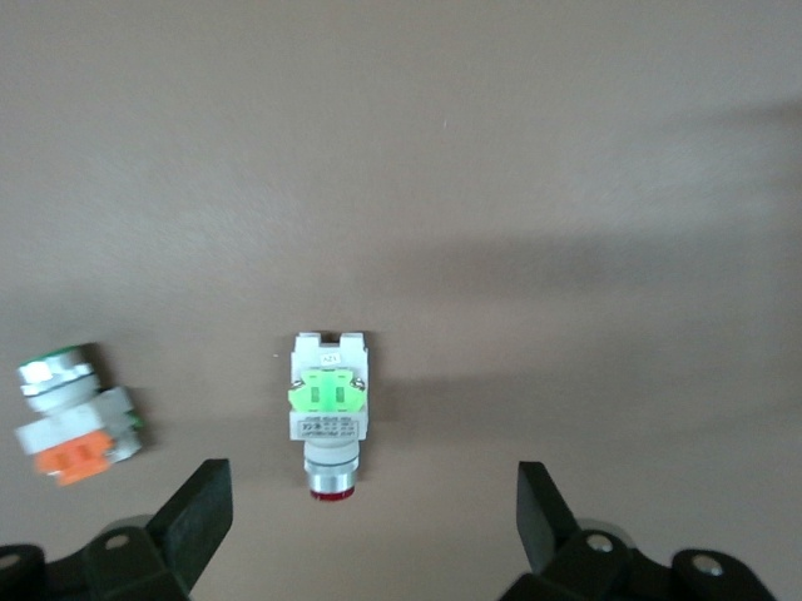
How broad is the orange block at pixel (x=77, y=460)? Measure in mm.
About 20 millimeters.
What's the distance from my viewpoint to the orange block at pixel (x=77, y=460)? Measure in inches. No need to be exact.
About 9 inches.
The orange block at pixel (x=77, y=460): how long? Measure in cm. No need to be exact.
About 3 centimeters.
